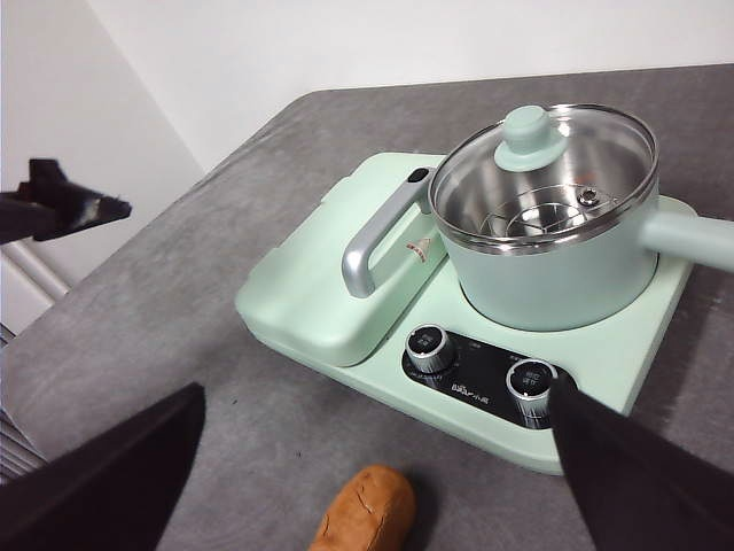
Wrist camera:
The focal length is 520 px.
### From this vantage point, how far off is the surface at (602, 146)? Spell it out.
Thirty-eight centimetres

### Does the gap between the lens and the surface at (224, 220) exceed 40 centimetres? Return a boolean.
True

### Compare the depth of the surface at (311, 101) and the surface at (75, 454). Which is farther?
The surface at (311, 101)

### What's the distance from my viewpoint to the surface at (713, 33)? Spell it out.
Sixty-one centimetres

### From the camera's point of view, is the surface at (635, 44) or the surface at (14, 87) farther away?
The surface at (14, 87)

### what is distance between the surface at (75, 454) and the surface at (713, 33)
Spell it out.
Seventy-six centimetres

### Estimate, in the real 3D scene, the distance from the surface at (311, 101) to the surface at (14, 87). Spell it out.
Seventy-five centimetres

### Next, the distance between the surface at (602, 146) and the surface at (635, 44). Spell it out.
Forty centimetres

